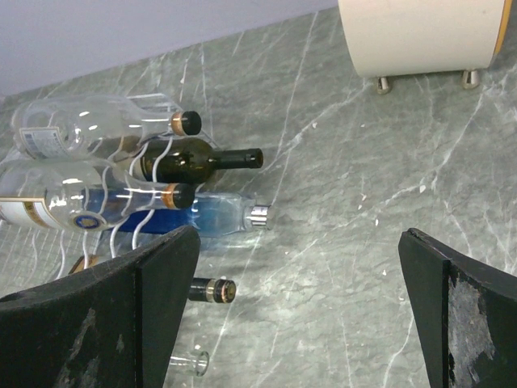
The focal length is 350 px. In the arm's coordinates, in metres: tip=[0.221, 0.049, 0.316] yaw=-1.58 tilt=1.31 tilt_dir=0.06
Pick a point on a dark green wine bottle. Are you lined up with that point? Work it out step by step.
Dark green wine bottle: at (192, 161)
Spot straight below the gripper: (375, 310)
Gap right in the image ~ -0.244 m
Gap up in the image ~ 0.209 m
Image right, in the arm's axes = (cos(yaw), sin(yaw)) = (cos(-1.58), sin(-1.58)) = (-0.009, -1.000)
Image up, in the arm's axes = (-sin(yaw), cos(yaw)) = (1.000, -0.009)
Move = gap right * image right + gap up * image up = -0.244 * (-0.009, -1.000) + 0.209 * (1.000, -0.009) = (0.211, 0.242) m
New position = tip + move = (0.221, 0.049) + (0.211, 0.242) = (0.432, 0.291) m
Length of the move = sqrt(0.211**2 + 0.242**2) = 0.321 m
Lined up (within 0.02 m)? 0.321 >= 0.02, so no
